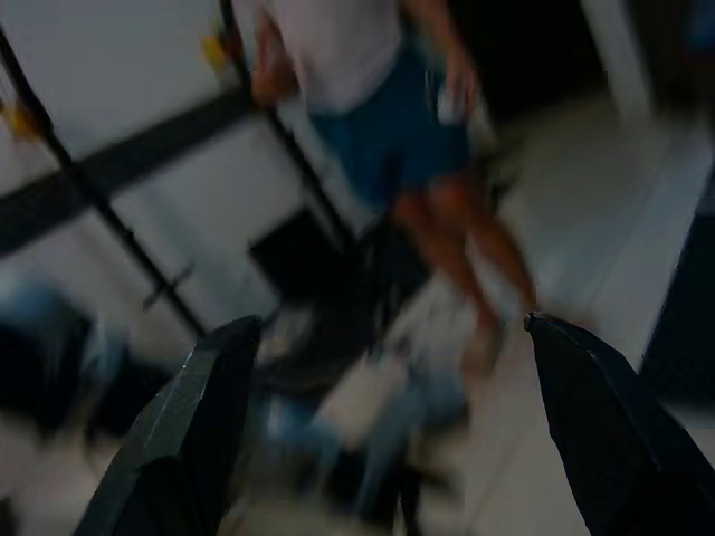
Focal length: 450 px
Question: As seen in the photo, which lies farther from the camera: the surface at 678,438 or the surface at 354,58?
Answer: the surface at 354,58

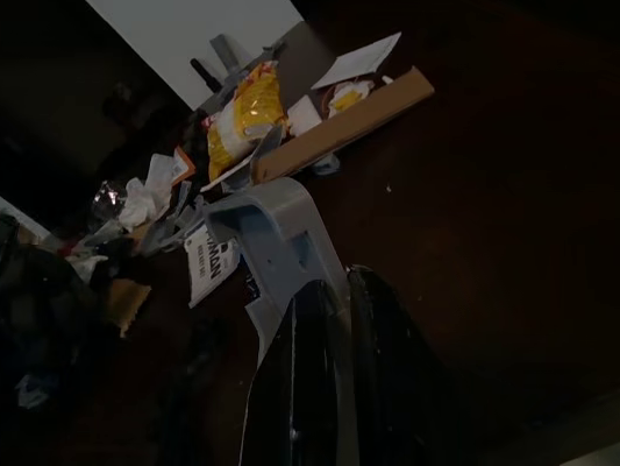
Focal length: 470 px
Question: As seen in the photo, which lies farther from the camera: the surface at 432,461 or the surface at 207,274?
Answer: the surface at 207,274

